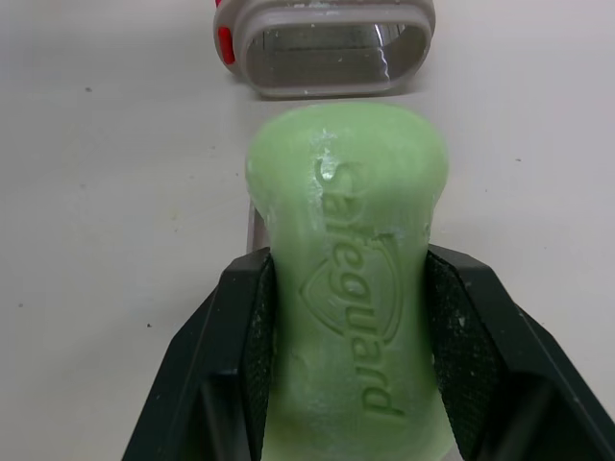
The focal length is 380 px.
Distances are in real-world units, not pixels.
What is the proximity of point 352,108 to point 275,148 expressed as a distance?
0.073 feet

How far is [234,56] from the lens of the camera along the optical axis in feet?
0.49

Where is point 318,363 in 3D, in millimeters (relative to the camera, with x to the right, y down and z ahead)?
(2, 28, 79)

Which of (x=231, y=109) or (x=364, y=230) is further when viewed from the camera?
(x=231, y=109)

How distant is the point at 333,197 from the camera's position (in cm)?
8.1

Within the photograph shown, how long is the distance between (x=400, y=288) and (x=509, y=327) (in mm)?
24

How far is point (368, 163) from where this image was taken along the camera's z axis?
0.08 m

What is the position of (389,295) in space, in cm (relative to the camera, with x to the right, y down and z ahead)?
(1.7, 1.4, 8.0)

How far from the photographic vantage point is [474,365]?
0.06m

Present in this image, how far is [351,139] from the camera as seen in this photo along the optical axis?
8.6 centimetres

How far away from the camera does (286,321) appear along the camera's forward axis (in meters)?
0.08

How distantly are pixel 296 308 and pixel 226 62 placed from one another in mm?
118

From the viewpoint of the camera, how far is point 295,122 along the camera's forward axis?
0.295 ft

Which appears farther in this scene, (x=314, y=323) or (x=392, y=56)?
(x=392, y=56)

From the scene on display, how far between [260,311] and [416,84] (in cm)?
13.9

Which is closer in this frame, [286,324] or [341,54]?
[286,324]

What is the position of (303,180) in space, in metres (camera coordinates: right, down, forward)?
(-0.001, -0.011, 0.084)

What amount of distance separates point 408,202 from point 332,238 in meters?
0.02

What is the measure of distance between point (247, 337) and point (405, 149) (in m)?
0.06

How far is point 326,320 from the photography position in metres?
0.08

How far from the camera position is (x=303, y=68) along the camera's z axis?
0.16 metres
